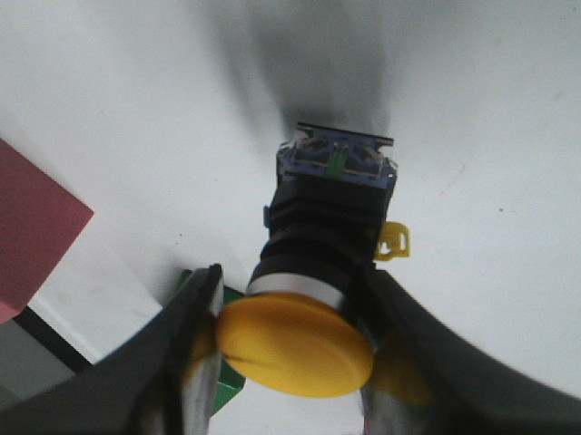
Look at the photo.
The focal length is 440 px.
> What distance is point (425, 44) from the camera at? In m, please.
0.135 m
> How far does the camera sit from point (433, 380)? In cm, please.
6.8 cm
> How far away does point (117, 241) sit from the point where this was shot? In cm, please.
24.0 cm
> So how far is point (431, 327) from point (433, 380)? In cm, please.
1.8 cm
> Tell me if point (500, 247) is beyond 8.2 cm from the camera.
yes
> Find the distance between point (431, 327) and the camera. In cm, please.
8.5 cm
